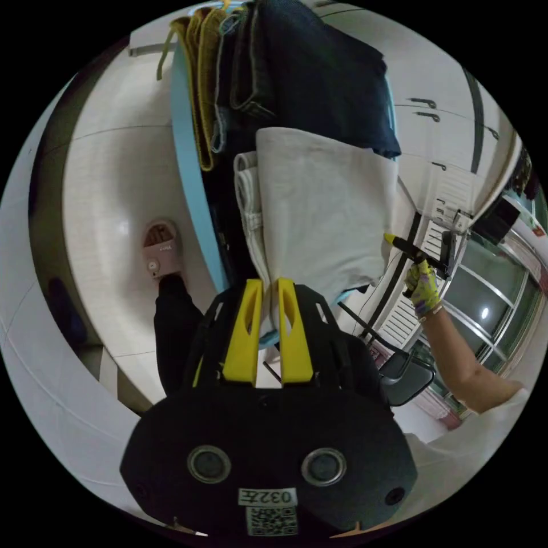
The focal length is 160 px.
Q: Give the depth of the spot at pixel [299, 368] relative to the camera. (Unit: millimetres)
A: 64 mm.
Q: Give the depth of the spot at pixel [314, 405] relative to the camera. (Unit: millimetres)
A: 45 mm.
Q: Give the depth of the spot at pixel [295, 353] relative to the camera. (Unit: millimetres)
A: 70 mm.
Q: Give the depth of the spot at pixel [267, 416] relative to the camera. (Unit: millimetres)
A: 42 mm.
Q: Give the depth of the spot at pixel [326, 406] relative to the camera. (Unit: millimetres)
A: 45 mm.
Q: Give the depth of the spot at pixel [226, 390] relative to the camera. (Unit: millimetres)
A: 49 mm.
